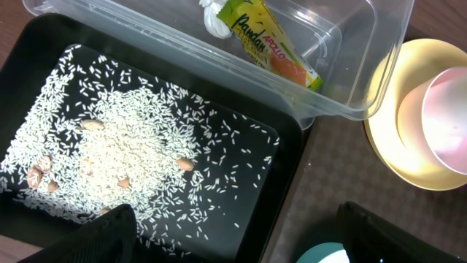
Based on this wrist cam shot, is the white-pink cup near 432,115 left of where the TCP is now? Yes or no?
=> no
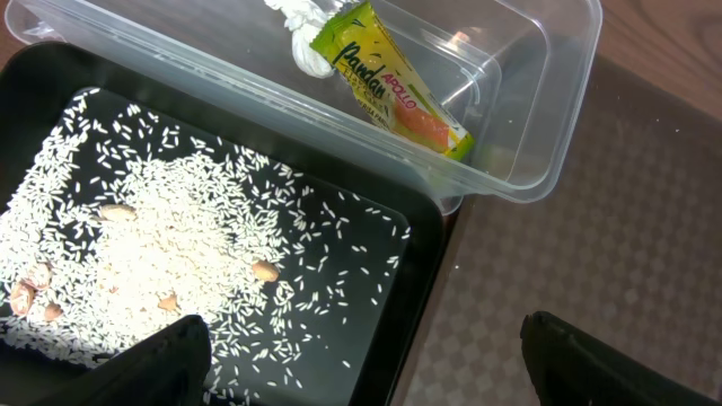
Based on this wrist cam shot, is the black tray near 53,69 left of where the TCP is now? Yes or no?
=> yes
